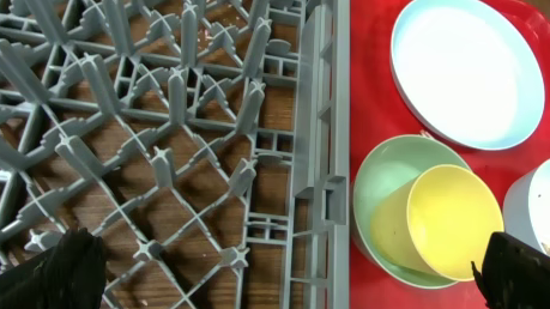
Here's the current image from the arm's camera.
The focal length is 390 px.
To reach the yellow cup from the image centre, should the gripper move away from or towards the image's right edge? towards
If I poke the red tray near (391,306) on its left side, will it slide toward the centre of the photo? no
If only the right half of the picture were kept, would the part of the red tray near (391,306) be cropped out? no
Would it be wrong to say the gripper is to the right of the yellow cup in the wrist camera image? yes
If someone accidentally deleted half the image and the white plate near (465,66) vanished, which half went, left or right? right
